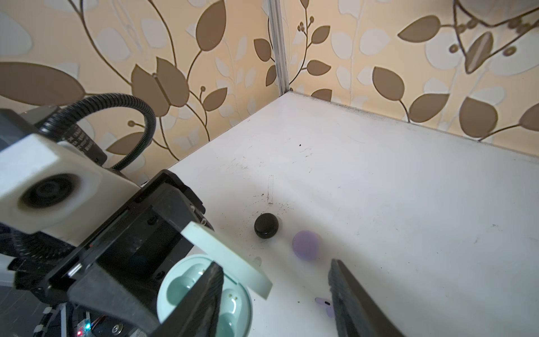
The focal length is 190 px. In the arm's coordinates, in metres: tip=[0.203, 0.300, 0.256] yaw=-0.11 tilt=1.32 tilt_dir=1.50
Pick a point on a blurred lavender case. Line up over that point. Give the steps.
Blurred lavender case: pixel (305, 244)
Going straight down, the gripper lands: below the image
Error right in the image ≈ 0.021 m
Error up in the image ≈ 0.126 m
Image right, in the arm's axes = (cos(yaw), sin(yaw)) = (cos(-0.11), sin(-0.11)) = (0.994, -0.110)
Image up, in the arm's axes = (-sin(yaw), cos(yaw)) = (0.110, 0.994)
Move = error right × image right + error up × image up = 0.021 × (0.994, -0.110) + 0.126 × (0.110, 0.994) = (0.035, 0.123) m
Goal = tip + move = (0.203, 0.300) + (0.035, 0.123) = (0.238, 0.423) m
Distance to move = √(0.035² + 0.123²) = 0.128 m
Lined up to begin with (within 0.02 m)? 0.128 ≥ 0.02, so no
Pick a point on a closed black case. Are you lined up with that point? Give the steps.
Closed black case: pixel (265, 225)
Going straight down, the gripper lands: below the image
Error right in the image ≈ -0.051 m
Error up in the image ≈ 0.167 m
Image right, in the arm's axes = (cos(yaw), sin(yaw)) = (cos(-0.11), sin(-0.11)) = (0.994, -0.110)
Image up, in the arm's axes = (-sin(yaw), cos(yaw)) = (0.110, 0.994)
Move = error right × image right + error up × image up = -0.051 × (0.994, -0.110) + 0.167 × (0.110, 0.994) = (-0.032, 0.172) m
Goal = tip + move = (0.203, 0.300) + (-0.032, 0.172) = (0.171, 0.472) m
Distance to move = √((-0.032)² + 0.172²) = 0.175 m
Lined up (within 0.02 m)? 0.175 ≥ 0.02, so no
